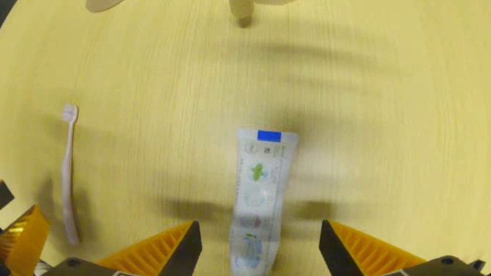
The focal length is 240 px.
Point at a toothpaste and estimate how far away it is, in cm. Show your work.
Location: (255, 207)
Opposite edges: (232, 212), (282, 217)
Apparent size = √((282 − 232)² + (217 − 212)²) = 50 px
Real size ≈ 3.9 cm
Distance = focal length × real size ÷ apparent size = 240 × 3.9 ÷ 50 = 18.7 cm
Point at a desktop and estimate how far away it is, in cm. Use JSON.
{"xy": [412, 111], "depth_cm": 19.6}
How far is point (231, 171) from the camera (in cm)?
19.3
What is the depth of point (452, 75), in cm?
20.2
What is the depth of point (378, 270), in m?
0.078
